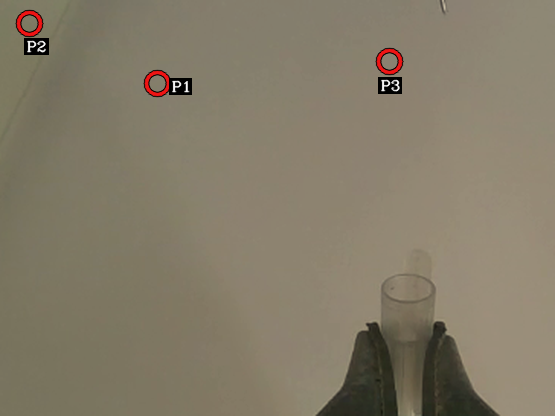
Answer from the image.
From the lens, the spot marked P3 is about 801 millimeters away.
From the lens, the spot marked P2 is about 730 millimeters away.
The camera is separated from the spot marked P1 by 801 millimeters.
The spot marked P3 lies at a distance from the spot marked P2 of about 380 millimeters.
